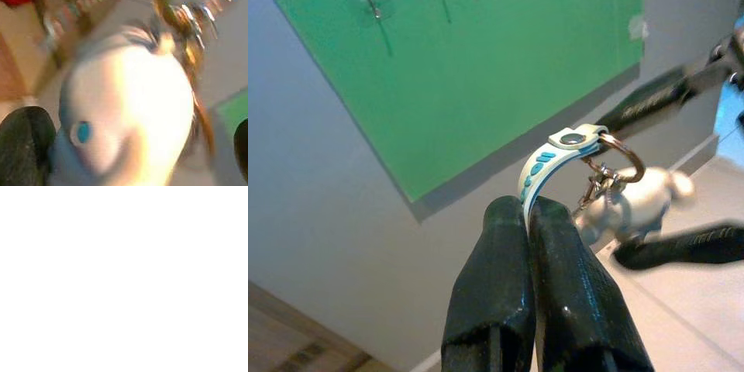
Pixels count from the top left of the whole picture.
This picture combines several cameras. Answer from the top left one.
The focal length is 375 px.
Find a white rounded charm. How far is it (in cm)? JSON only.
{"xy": [125, 129], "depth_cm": 7.8}
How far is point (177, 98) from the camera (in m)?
0.08
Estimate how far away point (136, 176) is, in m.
0.08
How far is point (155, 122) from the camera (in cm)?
7.9
